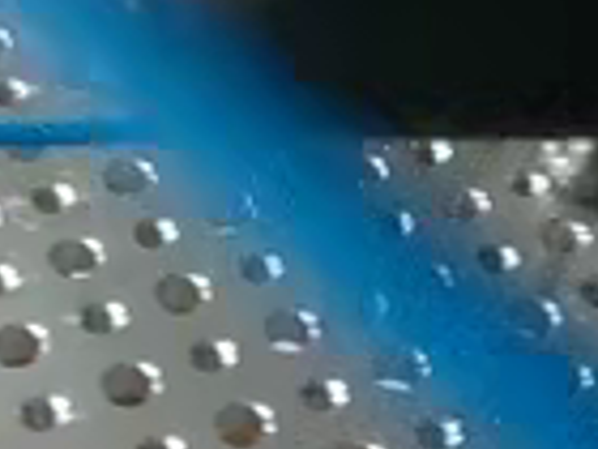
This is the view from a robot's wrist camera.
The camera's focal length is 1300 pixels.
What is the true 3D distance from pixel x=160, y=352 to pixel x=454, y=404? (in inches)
About 2.0 inches apart.
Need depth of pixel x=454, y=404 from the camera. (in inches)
That's 8.5 inches.
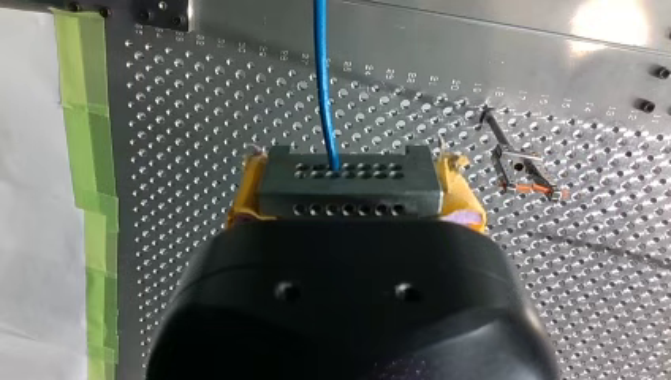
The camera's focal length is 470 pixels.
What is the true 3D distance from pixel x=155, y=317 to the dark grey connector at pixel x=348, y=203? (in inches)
About 22.5 inches apart.
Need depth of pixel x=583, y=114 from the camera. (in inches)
That's 16.9 inches.
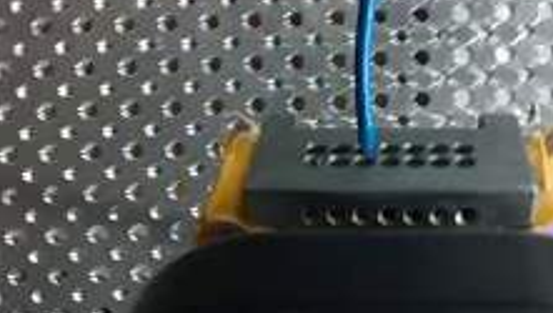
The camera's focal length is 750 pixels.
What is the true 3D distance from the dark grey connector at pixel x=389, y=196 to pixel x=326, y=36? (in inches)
About 10.5 inches apart.
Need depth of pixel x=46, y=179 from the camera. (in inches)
That's 15.0 inches.
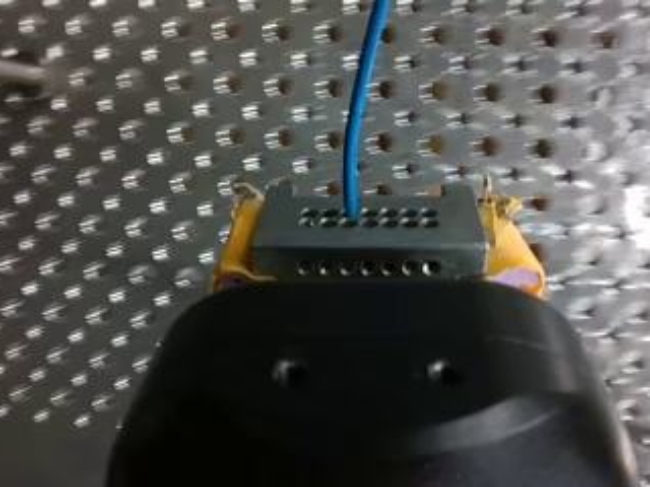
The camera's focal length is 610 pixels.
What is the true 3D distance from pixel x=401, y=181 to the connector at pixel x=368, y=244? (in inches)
About 5.3 inches apart.
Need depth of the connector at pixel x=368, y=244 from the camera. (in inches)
That's 4.1 inches.
